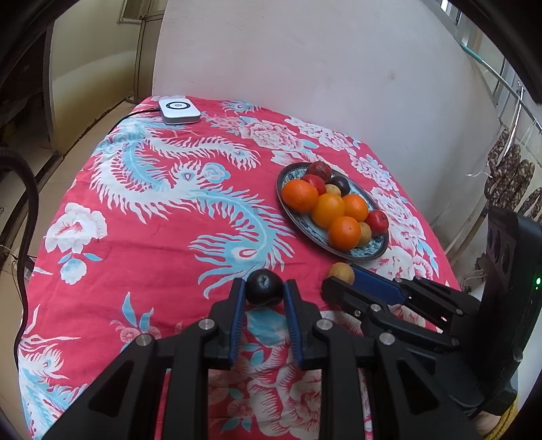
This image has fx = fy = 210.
| the dark fruit at pixel x=263, y=292 z distance from camera | 11.7 cm |
| the surface at x=328, y=211/the red cloth at pixel x=135, y=236 closer to camera | The red cloth at pixel x=135, y=236 |
| depth order the surface at x=259, y=357 vs the surface at x=435, y=237 - farther | The surface at x=435, y=237 |
